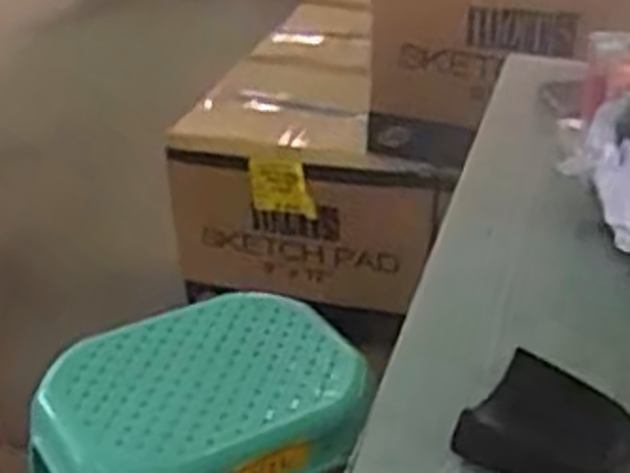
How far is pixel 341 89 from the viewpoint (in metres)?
2.050

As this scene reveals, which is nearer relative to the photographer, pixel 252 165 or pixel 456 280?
pixel 456 280

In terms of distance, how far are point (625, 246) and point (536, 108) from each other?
0.364 metres

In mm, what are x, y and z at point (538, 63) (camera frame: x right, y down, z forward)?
(276, -214, 1317)

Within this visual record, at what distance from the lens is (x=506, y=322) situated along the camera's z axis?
812 millimetres

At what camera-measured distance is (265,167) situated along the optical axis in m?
1.964

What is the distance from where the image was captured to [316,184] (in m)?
1.894

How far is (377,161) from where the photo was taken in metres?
1.897

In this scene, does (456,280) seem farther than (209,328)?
No

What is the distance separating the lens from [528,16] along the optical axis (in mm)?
1773

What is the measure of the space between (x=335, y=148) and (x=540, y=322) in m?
1.159

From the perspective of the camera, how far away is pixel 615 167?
2.750 ft

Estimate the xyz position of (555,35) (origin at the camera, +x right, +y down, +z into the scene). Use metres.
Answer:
(0.392, -0.328, 1.738)

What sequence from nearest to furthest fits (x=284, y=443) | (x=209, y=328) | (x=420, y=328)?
(x=420, y=328) < (x=284, y=443) < (x=209, y=328)

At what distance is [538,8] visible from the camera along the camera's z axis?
177.5cm

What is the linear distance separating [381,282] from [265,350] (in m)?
0.711

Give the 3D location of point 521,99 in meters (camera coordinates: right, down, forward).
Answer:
(0.236, -0.157, 1.221)

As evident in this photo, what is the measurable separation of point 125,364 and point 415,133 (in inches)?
33.22

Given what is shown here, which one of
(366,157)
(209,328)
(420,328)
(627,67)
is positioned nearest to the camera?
(420,328)

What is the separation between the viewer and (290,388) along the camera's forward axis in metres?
1.135

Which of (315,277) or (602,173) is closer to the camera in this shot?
(602,173)

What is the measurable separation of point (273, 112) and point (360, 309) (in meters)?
0.447

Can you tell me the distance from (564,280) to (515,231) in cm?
8.4
